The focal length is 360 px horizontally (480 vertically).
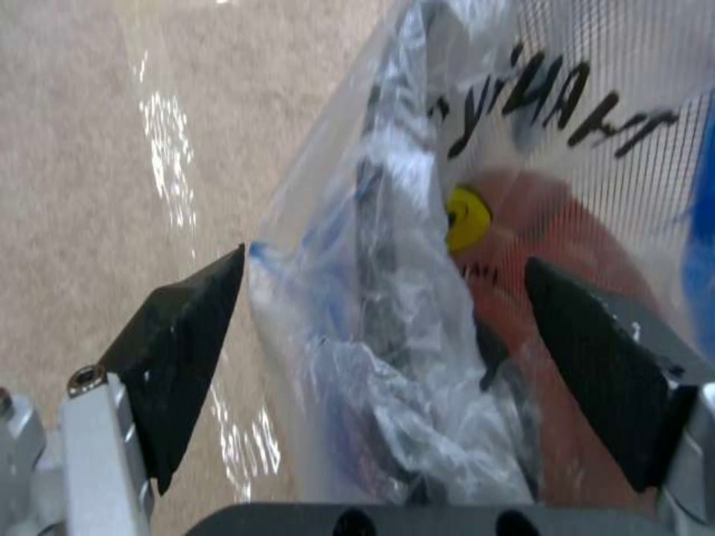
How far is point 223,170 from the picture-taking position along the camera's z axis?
0.385 meters

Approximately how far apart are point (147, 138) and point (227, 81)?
10.2cm

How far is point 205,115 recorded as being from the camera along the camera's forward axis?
0.403 metres

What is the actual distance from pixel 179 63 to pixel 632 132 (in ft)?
1.431

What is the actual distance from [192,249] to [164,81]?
0.546ft

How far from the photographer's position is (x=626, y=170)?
20.4cm

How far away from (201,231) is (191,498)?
0.180 meters

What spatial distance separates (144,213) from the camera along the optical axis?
1.159ft

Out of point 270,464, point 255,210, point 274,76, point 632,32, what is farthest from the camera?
point 274,76

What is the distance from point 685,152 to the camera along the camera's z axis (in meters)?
0.188

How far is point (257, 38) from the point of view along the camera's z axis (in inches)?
17.78

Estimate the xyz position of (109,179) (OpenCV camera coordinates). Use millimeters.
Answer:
(-247, -66, 357)

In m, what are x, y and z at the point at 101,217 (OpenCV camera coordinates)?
(-0.245, -0.036, 0.344)

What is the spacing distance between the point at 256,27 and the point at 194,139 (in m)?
0.148

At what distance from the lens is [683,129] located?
18.3cm

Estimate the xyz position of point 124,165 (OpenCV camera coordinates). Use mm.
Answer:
(-237, -78, 366)

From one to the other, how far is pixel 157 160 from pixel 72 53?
143 millimetres

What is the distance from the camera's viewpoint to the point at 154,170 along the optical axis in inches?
14.58

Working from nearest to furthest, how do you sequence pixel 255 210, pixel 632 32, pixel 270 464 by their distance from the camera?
pixel 632 32
pixel 270 464
pixel 255 210

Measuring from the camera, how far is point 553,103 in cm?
20.0

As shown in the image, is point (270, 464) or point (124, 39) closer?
point (270, 464)

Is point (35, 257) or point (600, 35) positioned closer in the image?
point (600, 35)

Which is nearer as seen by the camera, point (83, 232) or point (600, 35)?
point (600, 35)
